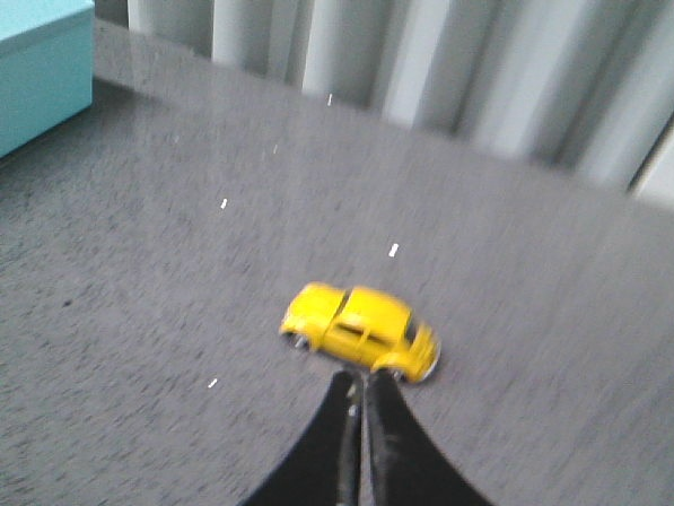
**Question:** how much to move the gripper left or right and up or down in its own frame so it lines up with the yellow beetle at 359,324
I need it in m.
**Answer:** You'd move 0.001 m to the left and 0.096 m down.

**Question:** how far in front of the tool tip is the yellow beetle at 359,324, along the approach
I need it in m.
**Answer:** Around 0.225 m to go.

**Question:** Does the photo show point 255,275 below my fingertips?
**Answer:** No.

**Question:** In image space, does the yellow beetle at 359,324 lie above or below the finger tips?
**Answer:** The yellow beetle at 359,324 appears above the finger tips in the photo.

